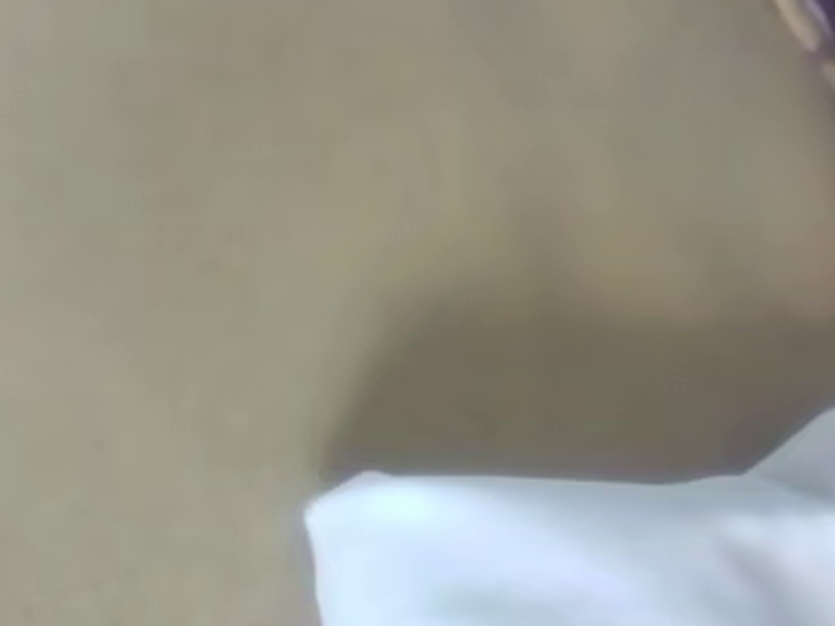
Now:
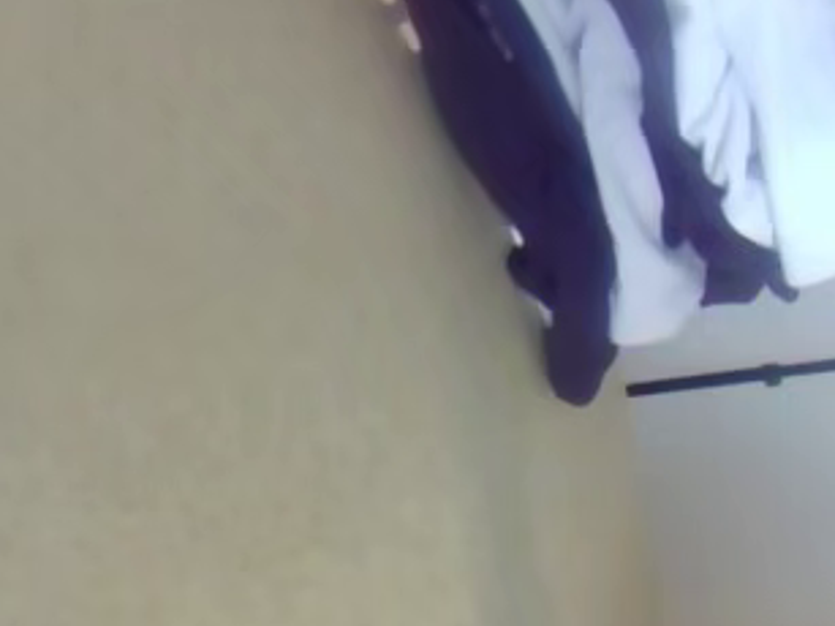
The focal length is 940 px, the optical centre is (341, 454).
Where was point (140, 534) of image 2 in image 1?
out of view
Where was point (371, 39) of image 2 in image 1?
[826, 126]
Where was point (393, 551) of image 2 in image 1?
out of view
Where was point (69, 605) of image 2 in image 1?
out of view
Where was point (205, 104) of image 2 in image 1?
[738, 228]
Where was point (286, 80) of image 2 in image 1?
[787, 188]
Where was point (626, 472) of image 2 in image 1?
out of view
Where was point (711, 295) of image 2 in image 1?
out of view
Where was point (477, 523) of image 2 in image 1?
out of view
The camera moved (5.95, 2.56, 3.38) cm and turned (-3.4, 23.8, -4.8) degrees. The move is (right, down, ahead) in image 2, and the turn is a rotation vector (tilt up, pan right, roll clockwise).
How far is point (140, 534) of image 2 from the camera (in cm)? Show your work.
Same point in image 1: out of view, so can't triangulate
Estimated depth ≈ 26.3 cm
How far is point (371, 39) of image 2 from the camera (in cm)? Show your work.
Same point in image 1: (826, 126)
Lens distortion: too large to triangulate
Estimated depth ≈ 39.5 cm
